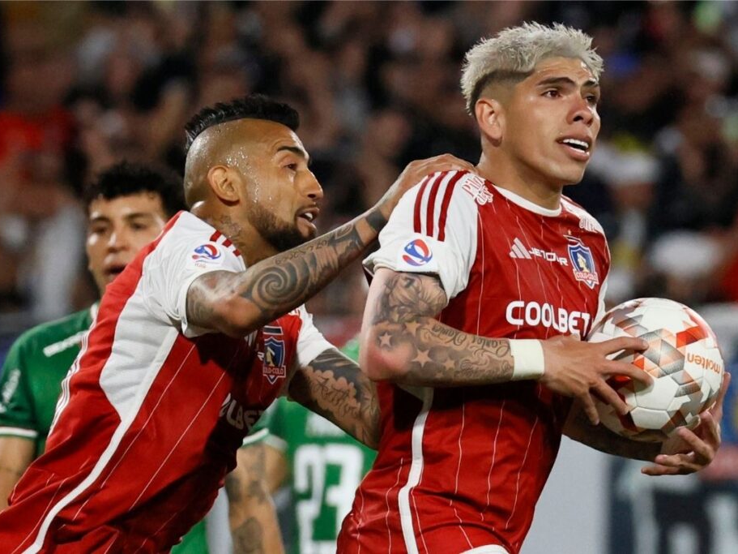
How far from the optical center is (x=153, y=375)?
311 inches

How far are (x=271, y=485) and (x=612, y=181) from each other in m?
5.92

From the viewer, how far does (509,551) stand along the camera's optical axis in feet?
25.1

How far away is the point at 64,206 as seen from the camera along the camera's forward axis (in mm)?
20208

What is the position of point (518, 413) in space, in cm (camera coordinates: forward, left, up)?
(770, -42, -39)

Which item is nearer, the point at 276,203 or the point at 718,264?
the point at 276,203

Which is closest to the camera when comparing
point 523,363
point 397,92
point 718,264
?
point 523,363

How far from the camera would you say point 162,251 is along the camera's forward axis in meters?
8.01

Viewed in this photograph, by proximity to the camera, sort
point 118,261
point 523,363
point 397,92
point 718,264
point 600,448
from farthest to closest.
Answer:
point 397,92 > point 718,264 > point 118,261 > point 600,448 > point 523,363

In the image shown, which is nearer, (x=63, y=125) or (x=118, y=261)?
(x=118, y=261)

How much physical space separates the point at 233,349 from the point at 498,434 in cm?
94

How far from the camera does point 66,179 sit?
20.9m

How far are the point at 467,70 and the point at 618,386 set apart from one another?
4.55ft

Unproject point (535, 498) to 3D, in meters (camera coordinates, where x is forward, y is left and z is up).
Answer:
(7.91, -0.49, -0.64)

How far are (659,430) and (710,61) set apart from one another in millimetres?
10826

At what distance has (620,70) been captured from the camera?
1904 centimetres

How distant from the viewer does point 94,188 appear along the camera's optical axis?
38.3 ft

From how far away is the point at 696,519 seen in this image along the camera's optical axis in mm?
13250

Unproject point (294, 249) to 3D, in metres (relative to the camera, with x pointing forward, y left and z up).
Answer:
(7.76, 0.21, 0.08)

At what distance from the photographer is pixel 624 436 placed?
822 cm

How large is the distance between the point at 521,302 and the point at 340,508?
4.84 metres

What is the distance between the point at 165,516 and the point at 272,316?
0.99m

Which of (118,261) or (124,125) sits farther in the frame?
(124,125)
